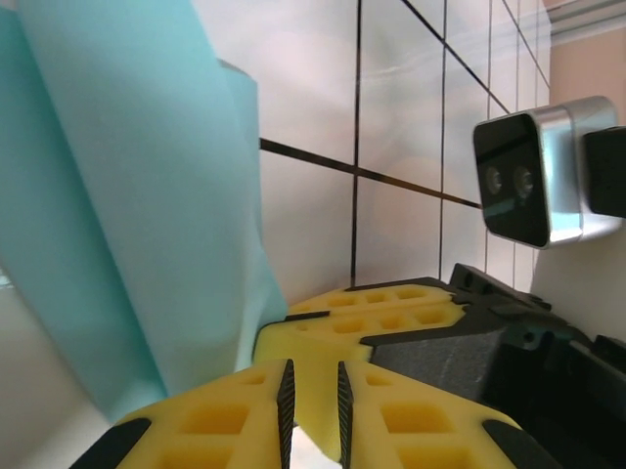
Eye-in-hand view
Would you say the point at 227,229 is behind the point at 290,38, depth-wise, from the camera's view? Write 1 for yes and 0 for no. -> 0
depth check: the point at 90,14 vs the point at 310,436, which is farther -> point at 310,436
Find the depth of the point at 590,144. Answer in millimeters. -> 102
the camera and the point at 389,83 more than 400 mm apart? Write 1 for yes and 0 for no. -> 0
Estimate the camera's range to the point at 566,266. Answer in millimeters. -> 131
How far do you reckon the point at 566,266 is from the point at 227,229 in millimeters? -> 114
